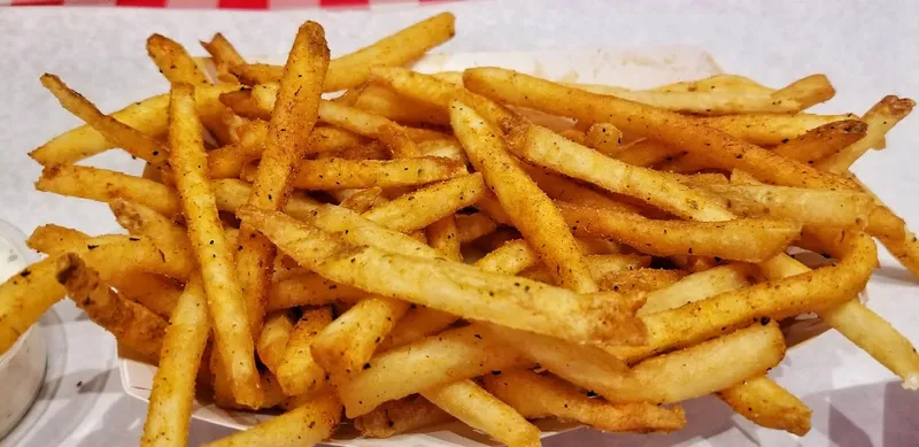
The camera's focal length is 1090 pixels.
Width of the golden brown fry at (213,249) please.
About 0.007m
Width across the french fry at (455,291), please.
About 0.010m
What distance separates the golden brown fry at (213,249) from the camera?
About 0.248m
